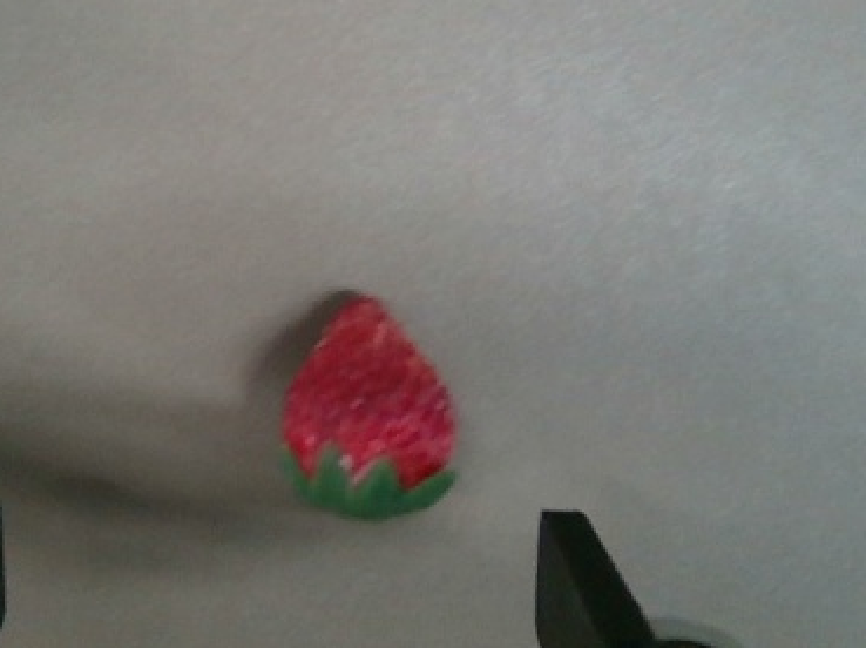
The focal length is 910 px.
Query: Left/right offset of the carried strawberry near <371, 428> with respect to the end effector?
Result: right 17 millimeters
